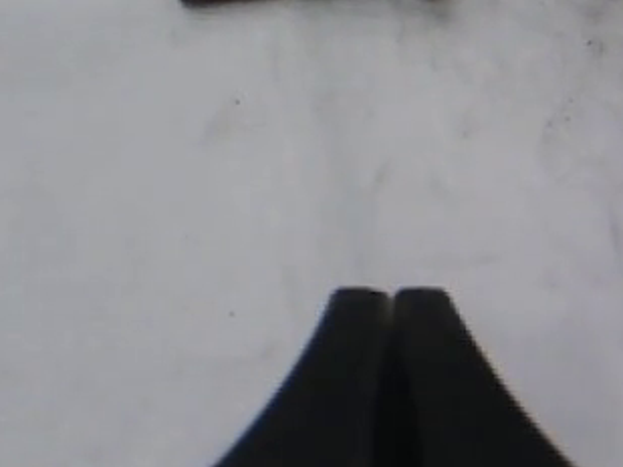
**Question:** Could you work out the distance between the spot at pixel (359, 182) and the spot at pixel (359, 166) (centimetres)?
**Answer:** That's roughly 0.4 centimetres.

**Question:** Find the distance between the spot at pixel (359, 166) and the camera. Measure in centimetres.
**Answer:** Around 22.7 centimetres.

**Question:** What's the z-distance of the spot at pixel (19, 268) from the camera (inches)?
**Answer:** Its depth is about 7.8 inches.

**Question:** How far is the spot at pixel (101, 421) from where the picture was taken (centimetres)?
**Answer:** That's 19.0 centimetres.

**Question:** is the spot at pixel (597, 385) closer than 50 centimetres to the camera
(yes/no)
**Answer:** yes

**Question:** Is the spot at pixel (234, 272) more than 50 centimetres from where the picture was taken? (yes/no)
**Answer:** no

